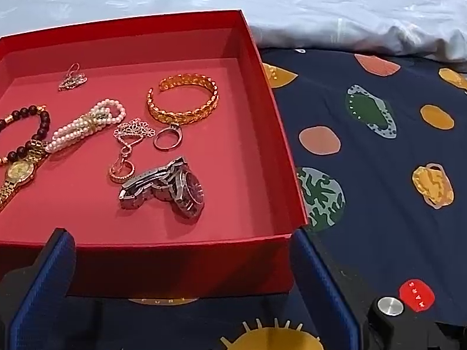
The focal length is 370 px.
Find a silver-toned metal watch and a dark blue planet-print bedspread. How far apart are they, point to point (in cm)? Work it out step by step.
Silver-toned metal watch: pixel (166, 188), depth ≈ 20.8 cm
Dark blue planet-print bedspread: pixel (416, 217), depth ≈ 18.4 cm
Gap in the image plane ≈ 15.1 cm
Depth gap = 20.8 - 18.4 = 2.4 cm
Distance = sqrt(gap in the image plane^2 + depth gap^2) = sqrt(15.1^2 + 2.4^2) = 15.3 cm
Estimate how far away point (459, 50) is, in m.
0.309
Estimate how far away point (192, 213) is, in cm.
19.8
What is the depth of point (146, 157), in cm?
24.6
